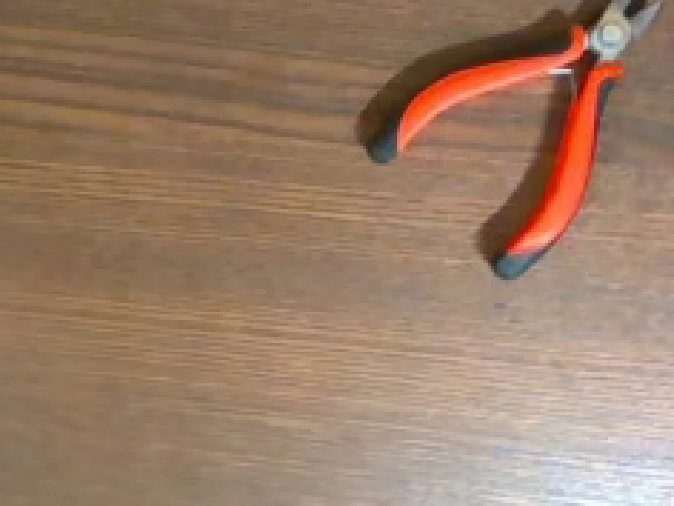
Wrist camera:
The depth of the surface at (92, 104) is 32.9 cm.
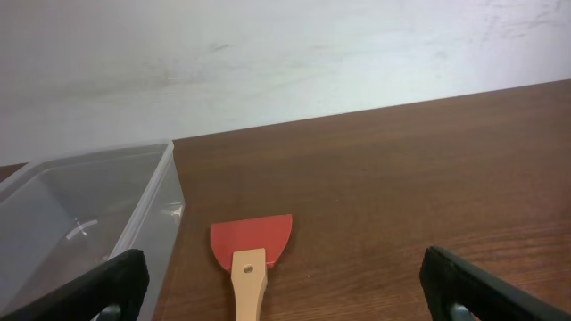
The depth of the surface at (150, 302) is 27.3 cm.
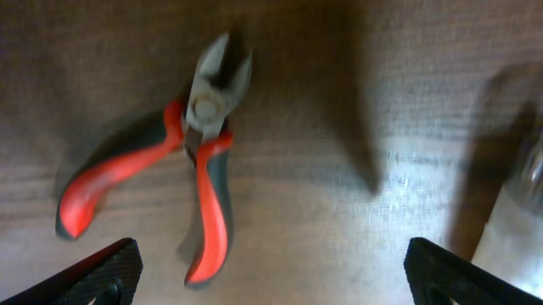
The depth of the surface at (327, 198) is 11.1 cm.
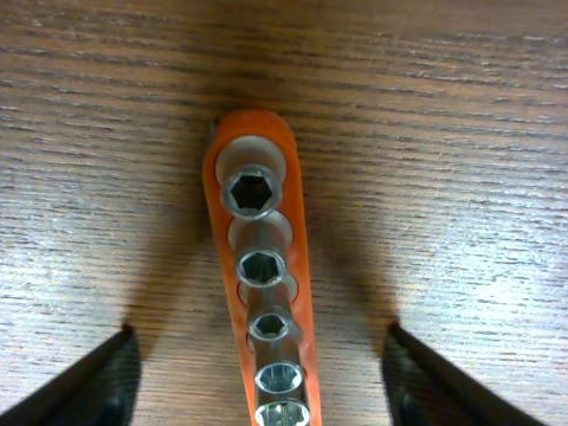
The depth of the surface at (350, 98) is 6.8 cm.
